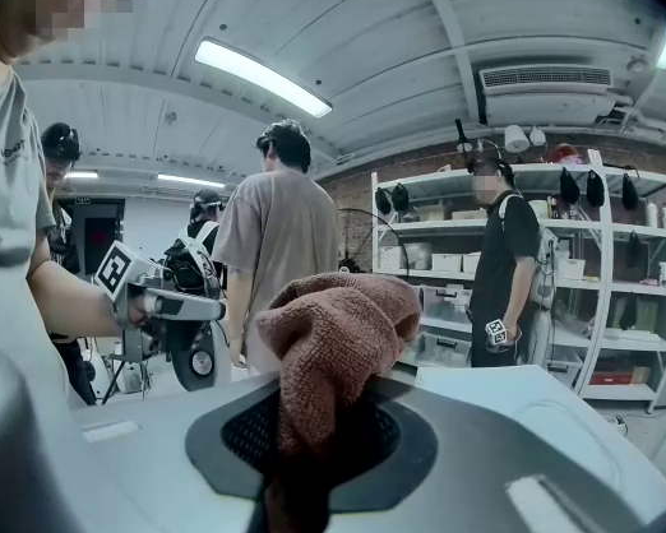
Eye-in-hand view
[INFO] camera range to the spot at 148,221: 3247 mm
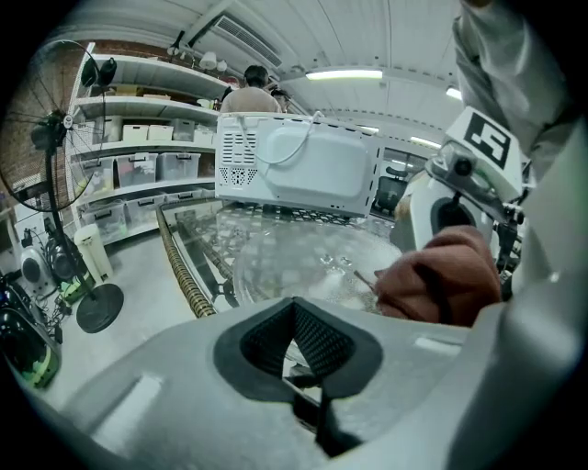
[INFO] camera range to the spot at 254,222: 321 mm
